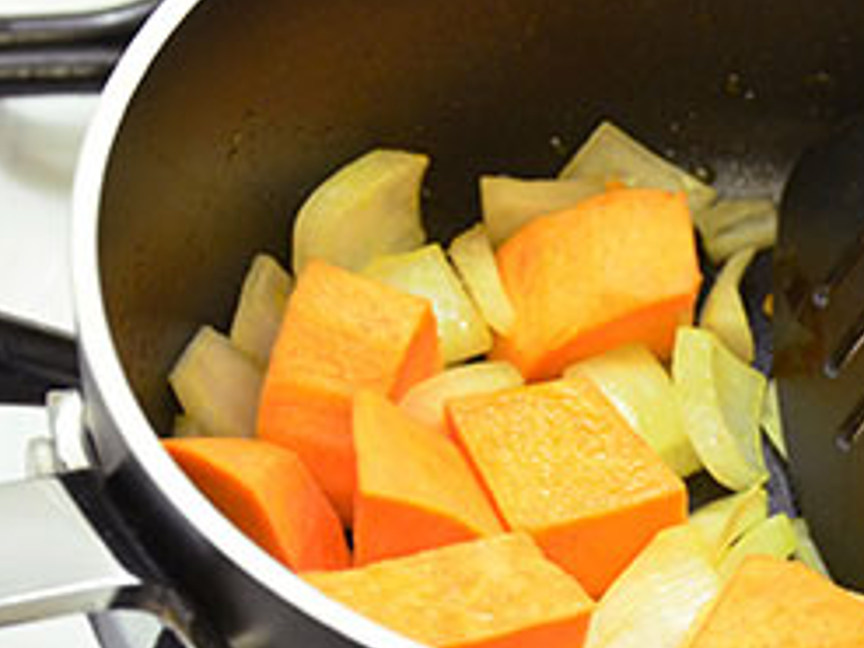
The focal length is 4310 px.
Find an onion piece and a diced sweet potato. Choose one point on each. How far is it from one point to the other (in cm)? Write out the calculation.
Onion piece: pixel (652, 611), depth ≈ 55.9 cm
Diced sweet potato: pixel (473, 600), depth ≈ 53.3 cm
Difference across the image ≈ 2.2 cm
Depth difference = 55.9 − 53.3 = 2.6 cm
Total distance = √(difference across the image² + depth difference²) = √(2.2² + 2.6²) = 3.4 cm
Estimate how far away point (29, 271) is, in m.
0.639
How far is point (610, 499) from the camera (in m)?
0.569
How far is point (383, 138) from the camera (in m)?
0.614
